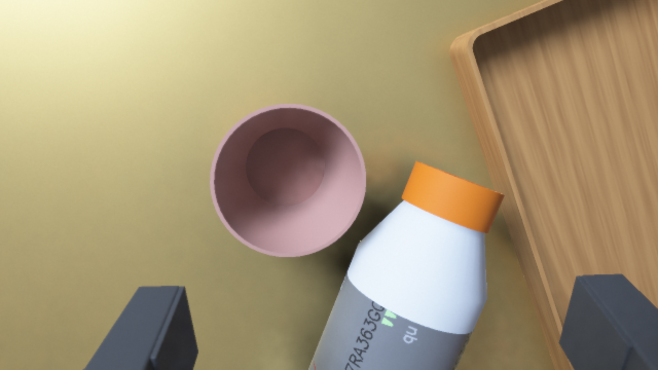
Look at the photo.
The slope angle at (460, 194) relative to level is 16 degrees.
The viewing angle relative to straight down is 13 degrees.
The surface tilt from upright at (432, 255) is 59 degrees.
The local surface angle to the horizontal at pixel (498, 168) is 90 degrees.
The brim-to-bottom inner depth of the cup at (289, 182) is 3.1 cm.
